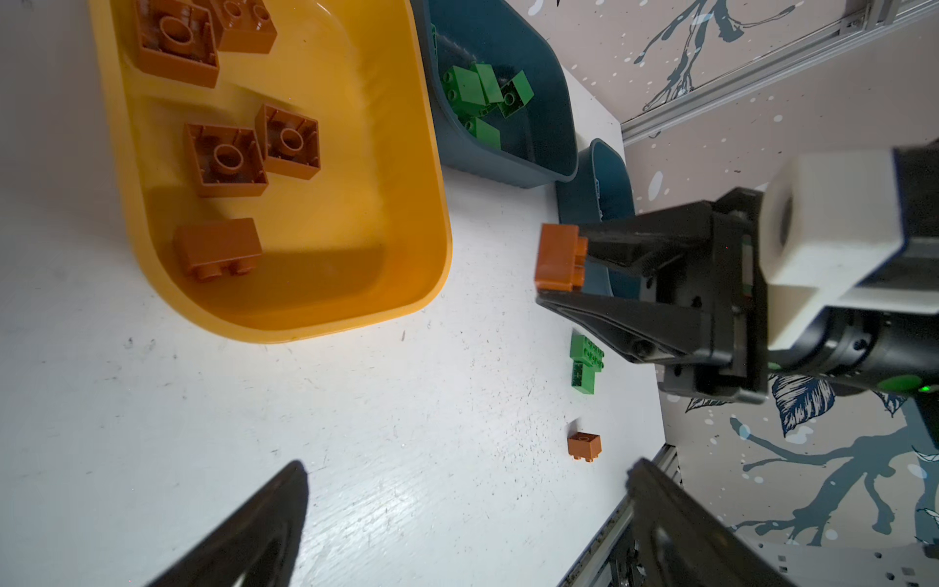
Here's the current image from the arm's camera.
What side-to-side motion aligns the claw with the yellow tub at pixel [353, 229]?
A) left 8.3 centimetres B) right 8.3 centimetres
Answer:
A) left 8.3 centimetres
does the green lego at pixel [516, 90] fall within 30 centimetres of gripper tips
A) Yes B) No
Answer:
B) No
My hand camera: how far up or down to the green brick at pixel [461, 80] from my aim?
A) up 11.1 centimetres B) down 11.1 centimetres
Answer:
A) up 11.1 centimetres
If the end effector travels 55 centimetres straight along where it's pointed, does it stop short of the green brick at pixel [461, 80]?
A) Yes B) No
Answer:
B) No
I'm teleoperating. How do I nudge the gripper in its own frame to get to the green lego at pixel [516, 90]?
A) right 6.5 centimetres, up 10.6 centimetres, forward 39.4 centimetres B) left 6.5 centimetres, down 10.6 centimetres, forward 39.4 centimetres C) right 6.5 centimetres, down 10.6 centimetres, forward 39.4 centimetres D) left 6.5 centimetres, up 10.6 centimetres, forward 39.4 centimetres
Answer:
A) right 6.5 centimetres, up 10.6 centimetres, forward 39.4 centimetres
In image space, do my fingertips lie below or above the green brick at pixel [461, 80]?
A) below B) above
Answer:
A) below
